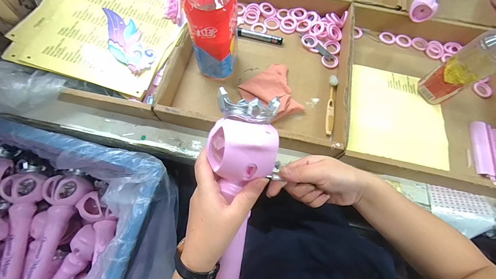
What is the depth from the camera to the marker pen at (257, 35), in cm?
52.5
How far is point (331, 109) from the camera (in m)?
0.463
